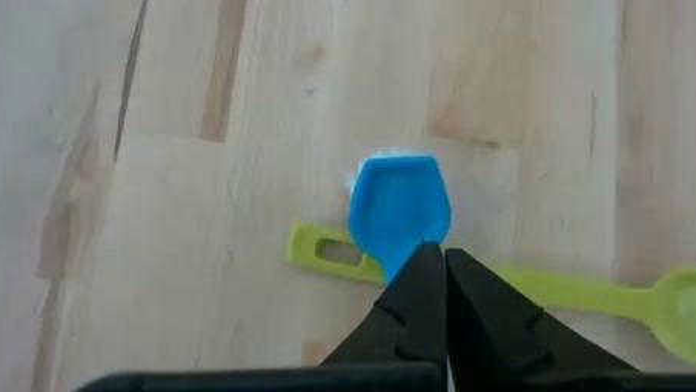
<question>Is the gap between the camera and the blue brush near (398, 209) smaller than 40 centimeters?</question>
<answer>Yes.</answer>
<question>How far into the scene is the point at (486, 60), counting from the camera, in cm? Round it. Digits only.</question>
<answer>23</answer>
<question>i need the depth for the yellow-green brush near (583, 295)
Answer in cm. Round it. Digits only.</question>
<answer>20</answer>
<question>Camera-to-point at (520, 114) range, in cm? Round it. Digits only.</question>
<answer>22</answer>
